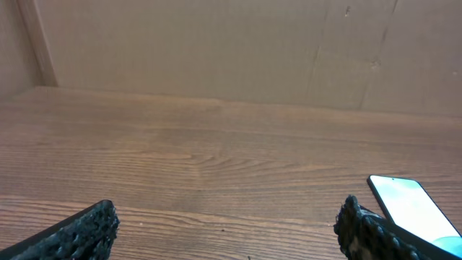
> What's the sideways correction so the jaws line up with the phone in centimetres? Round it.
Right: 24 cm
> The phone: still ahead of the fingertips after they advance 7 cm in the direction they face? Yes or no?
Yes
